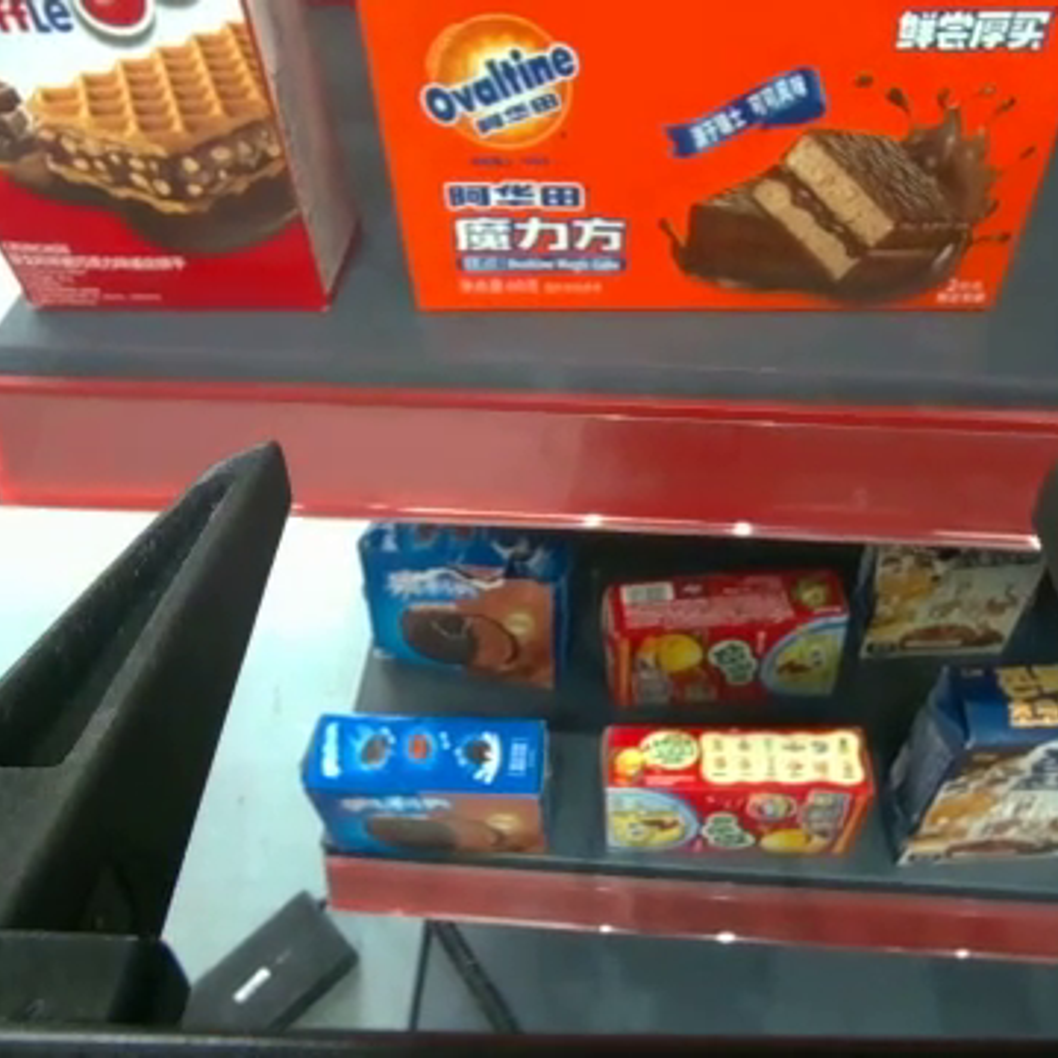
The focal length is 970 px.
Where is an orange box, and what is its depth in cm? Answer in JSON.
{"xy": [686, 151], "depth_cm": 22.9}
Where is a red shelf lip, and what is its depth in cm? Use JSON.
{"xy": [809, 471], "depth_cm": 24.8}
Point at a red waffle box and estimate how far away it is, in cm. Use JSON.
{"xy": [145, 157], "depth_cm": 22.5}
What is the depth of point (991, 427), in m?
0.239
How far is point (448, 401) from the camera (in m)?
0.246
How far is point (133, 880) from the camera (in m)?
0.086
